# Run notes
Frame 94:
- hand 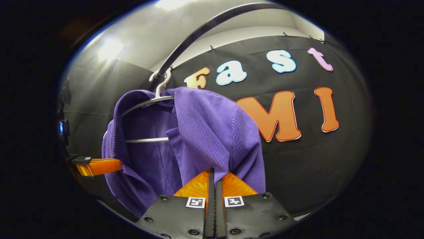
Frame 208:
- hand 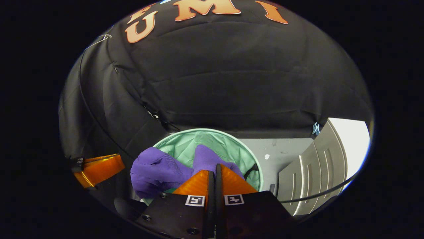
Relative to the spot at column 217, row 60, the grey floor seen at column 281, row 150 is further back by 38 centimeters.
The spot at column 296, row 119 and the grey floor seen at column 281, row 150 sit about 38 centimeters from each other.
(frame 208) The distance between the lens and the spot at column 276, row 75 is 51 centimeters.
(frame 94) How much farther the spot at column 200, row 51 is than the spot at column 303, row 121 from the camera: 63 centimeters.
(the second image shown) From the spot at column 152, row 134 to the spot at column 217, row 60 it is 95 centimeters.
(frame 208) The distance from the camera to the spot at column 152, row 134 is 95 centimeters.
